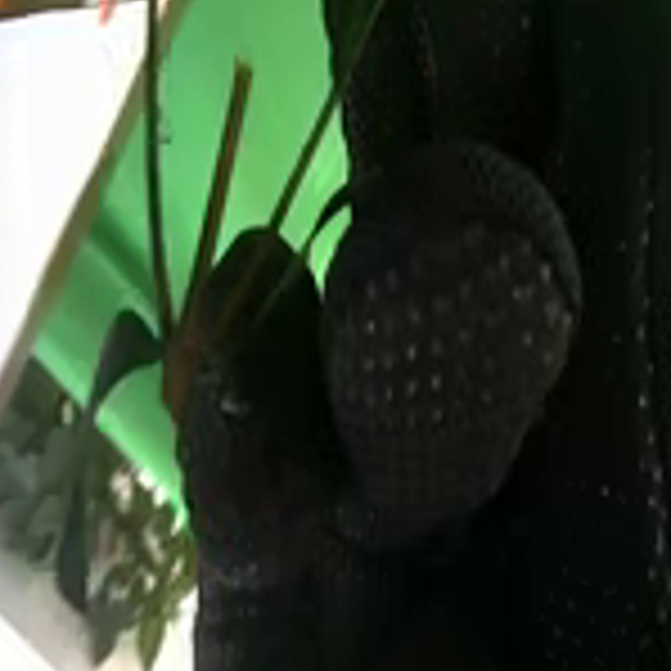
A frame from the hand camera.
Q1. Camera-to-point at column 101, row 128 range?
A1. 11.3 in

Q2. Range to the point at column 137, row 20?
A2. 10.1 in

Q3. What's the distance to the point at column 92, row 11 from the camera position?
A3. 8.4 in

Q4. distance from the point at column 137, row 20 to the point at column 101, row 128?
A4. 1.9 in

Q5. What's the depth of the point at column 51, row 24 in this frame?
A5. 7.6 in

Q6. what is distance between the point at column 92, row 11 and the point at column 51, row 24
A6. 0.9 in

